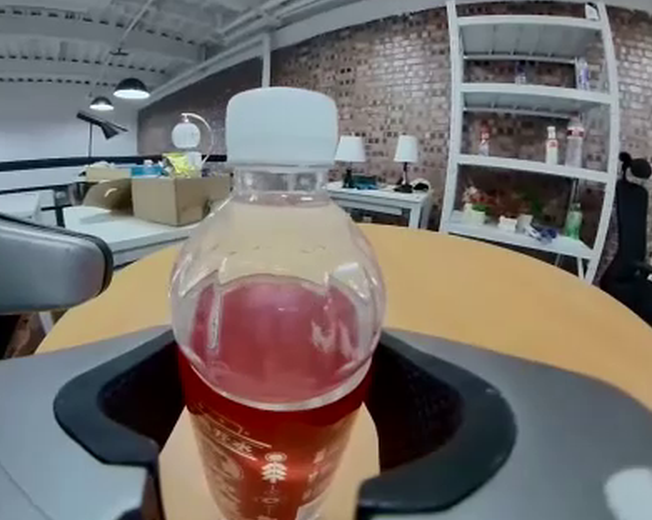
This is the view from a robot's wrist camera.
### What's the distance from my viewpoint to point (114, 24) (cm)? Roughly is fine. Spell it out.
one hundred seventy-three centimetres

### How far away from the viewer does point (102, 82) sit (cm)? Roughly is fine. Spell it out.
three hundred six centimetres

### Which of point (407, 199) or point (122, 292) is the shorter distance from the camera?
point (122, 292)

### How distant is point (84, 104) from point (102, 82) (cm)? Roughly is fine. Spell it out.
sixty-four centimetres

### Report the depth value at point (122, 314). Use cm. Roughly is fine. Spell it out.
thirty-one centimetres

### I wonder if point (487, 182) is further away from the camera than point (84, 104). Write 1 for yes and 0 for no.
0

